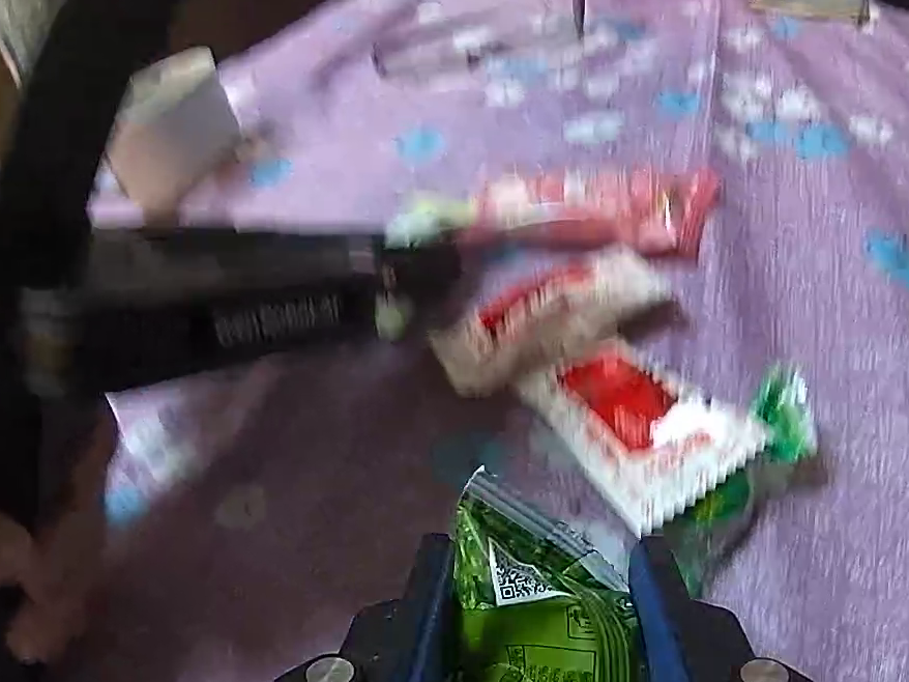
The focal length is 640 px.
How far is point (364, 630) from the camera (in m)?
0.090
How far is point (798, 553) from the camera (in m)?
0.143
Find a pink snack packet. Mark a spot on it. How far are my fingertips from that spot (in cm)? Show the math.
Where the fingertips would meet: at (543, 561), depth ≈ 12.9 cm
Pink snack packet: at (556, 313), depth ≈ 18.9 cm
Ahead = object depth - fingertip depth = 18.9 - 12.9 = 6.0 cm
Right of the fingertips ≈ 0.4 cm
Down from the fingertips ≈ -5.8 cm
Total distance = √(ahead² + right² + down²) = √(6.0² + 0.4² + (-5.8)²) = 8.4 cm
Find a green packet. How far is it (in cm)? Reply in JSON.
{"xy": [545, 674], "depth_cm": 9.7}
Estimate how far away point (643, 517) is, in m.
0.138
